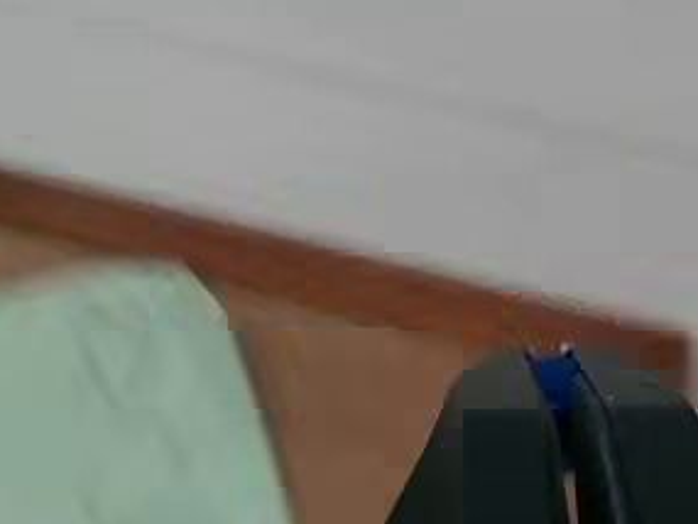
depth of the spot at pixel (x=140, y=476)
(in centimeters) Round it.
19 centimeters
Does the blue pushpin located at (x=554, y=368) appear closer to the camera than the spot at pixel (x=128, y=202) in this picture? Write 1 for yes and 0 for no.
1
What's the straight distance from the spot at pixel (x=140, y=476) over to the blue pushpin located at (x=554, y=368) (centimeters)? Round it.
13 centimeters
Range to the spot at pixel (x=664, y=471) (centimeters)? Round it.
7 centimeters
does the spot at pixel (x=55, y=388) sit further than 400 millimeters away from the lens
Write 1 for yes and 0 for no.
0
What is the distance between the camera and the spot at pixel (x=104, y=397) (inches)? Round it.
8 inches
